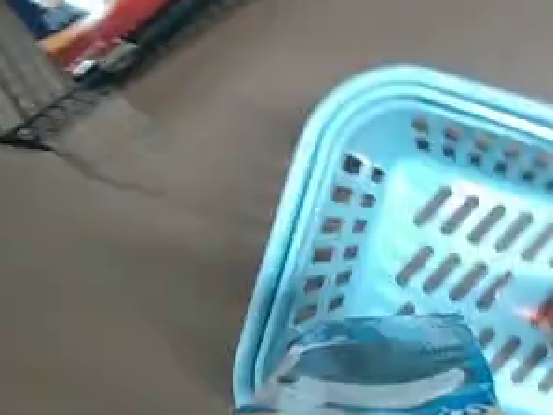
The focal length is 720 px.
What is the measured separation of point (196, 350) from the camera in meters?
0.595

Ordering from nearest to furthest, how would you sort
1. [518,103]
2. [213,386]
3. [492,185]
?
[518,103] < [492,185] < [213,386]

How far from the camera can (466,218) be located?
1.771 feet

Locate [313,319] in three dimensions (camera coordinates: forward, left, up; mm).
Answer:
(467, -25, -72)

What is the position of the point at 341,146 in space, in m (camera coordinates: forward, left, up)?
(0.399, -0.037, 0.034)

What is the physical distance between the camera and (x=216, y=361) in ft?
1.938

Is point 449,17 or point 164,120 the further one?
point 164,120

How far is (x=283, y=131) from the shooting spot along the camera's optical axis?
579 millimetres

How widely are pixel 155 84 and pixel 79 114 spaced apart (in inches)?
2.64

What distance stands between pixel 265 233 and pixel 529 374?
235 millimetres

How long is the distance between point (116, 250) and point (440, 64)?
0.298 m

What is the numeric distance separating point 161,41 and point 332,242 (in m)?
0.233

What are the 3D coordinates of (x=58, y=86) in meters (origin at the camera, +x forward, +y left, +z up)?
(0.624, 0.171, 0.096)

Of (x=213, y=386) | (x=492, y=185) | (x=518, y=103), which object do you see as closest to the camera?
(x=518, y=103)

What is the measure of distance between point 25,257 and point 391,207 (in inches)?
11.94

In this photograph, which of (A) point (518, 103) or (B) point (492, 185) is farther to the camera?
(B) point (492, 185)

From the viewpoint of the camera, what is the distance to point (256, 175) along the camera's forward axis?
0.584m

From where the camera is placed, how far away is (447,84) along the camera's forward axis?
372mm

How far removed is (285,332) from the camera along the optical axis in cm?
41.0

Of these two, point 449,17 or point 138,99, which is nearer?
point 449,17

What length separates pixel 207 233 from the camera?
1.948 ft

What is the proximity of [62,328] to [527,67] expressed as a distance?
427 mm

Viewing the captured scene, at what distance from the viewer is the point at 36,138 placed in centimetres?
62.4
